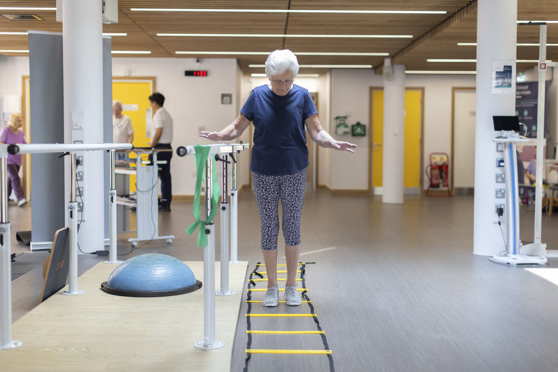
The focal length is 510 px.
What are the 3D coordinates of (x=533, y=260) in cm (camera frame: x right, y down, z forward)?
(214, 62, 428)

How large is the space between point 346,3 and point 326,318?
405cm

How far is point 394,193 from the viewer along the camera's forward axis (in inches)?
376

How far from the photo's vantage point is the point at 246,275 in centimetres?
375

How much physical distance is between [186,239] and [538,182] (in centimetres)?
348

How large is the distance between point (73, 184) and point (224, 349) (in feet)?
4.51

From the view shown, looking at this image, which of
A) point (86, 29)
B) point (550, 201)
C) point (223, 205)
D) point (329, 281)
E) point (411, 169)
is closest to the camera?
point (223, 205)

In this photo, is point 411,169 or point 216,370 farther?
point 411,169

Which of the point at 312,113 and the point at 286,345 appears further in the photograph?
the point at 312,113

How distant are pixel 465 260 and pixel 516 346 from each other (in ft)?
6.76

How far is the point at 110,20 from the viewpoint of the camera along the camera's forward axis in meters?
4.86

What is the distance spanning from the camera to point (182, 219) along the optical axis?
697 centimetres

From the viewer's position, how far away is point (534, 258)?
4320 mm

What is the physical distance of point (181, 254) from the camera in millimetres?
4582

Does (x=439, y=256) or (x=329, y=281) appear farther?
(x=439, y=256)

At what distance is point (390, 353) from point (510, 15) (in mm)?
3632

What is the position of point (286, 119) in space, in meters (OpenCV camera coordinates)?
(0.04, -0.37, 2.84)

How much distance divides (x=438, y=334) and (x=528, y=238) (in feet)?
11.6

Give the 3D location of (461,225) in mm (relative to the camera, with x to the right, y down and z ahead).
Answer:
(2344, 512, 6543)

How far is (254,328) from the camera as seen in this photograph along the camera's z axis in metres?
2.64

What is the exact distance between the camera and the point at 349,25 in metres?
6.76

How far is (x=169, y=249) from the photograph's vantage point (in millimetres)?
4855

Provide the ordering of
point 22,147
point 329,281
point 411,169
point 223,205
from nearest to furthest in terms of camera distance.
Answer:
point 22,147
point 223,205
point 329,281
point 411,169
